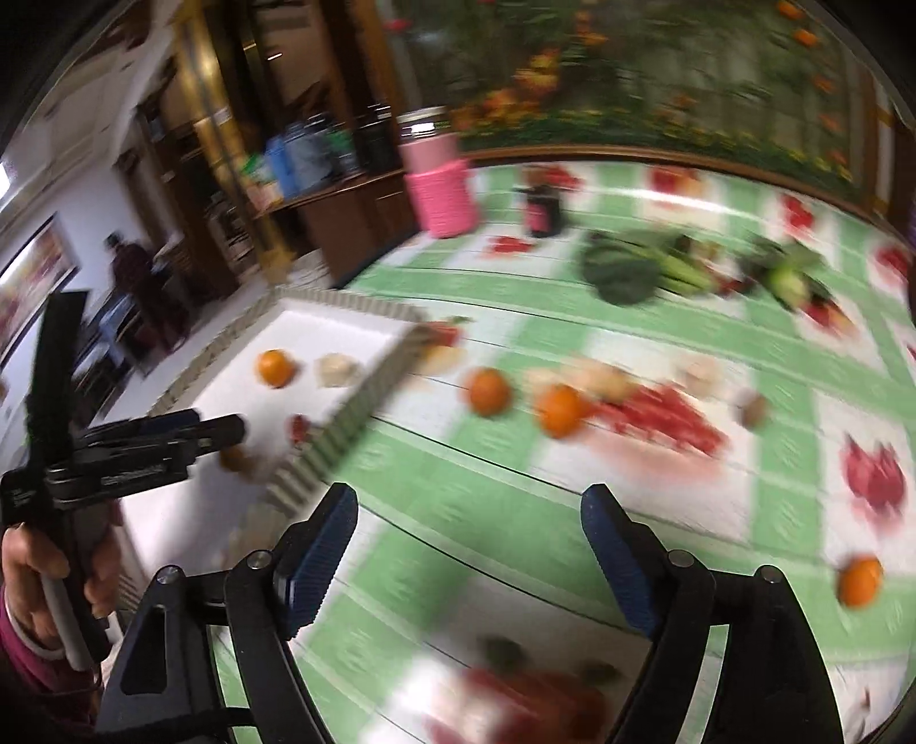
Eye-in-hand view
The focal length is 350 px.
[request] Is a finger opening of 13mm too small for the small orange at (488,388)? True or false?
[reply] True.
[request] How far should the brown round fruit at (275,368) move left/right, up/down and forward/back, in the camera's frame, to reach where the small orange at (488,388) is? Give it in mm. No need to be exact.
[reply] Right by 178mm, down by 19mm and back by 61mm.
